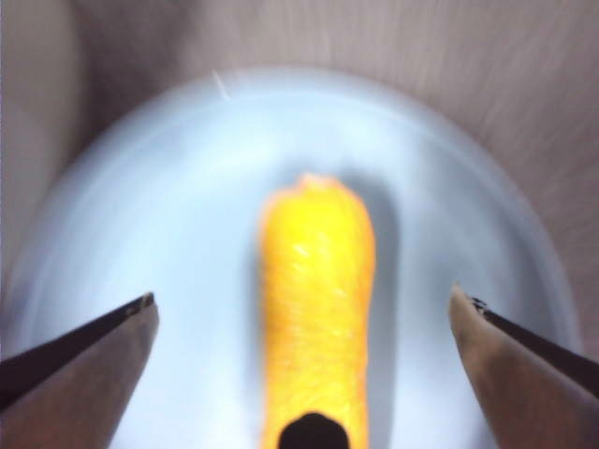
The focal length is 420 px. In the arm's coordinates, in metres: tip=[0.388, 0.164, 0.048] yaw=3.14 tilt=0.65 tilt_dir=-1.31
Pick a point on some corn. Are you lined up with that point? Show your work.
Corn: at (315, 327)
Spot straight below the gripper: (306, 304)
Gap right in the image ≈ 0.003 m
Gap up in the image ≈ -0.007 m
Image right, in the arm's axes = (cos(yaw), sin(yaw)) = (cos(3.14), sin(3.14)) = (-1.000, 0.002)
Image up, in the arm's axes = (-sin(yaw), cos(yaw)) = (-0.002, -1.000)
Move = gap right · image right + gap up · image up = 0.003 · (-1.000, 0.002) + (-0.007) · (-0.002, -1.000) = (-0.003, 0.007) m
Goal = tip + move = (0.388, 0.164) + (-0.003, 0.007) = (0.385, 0.171) m
Length of the move = √((-0.003)² + 0.007²) = 0.008 m
Lined up (within 0.02 m)? 0.008 < 0.02, so yes
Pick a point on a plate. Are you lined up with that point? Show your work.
Plate: at (168, 214)
Spot straight below the gripper: (306, 304)
Gap right in the image ≈ -0.065 m
Gap up in the image ≈ 0.039 m
Image right, in the arm's axes = (cos(yaw), sin(yaw)) = (cos(3.14), sin(3.14)) = (-1.000, 0.002)
Image up, in the arm's axes = (-sin(yaw), cos(yaw)) = (-0.002, -1.000)
Move = gap right · image right + gap up · image up = -0.065 · (-1.000, 0.002) + 0.039 · (-0.002, -1.000) = (0.065, -0.039) m
Goal = tip + move = (0.388, 0.164) + (0.065, -0.039) = (0.453, 0.125) m
Length of the move = √(0.065² + (-0.039)²) = 0.076 m
Lined up (within 0.02 m)? 0.076 ≥ 0.02, so no
